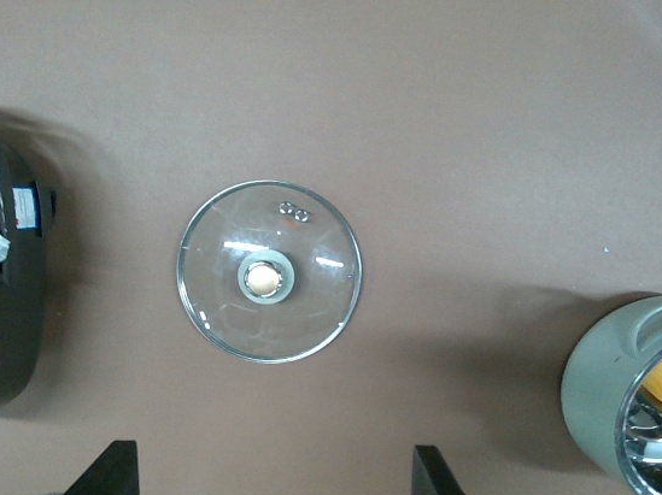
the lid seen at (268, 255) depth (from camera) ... 58.4 centimeters.
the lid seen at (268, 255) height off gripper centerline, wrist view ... Up: 7.3 centimeters.
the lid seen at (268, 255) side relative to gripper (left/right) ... Left.
